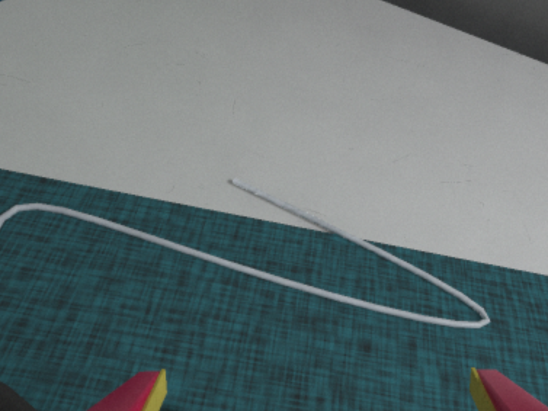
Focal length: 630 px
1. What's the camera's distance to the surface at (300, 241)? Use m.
0.296
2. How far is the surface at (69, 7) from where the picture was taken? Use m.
0.418
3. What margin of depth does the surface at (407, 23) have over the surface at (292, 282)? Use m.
0.204
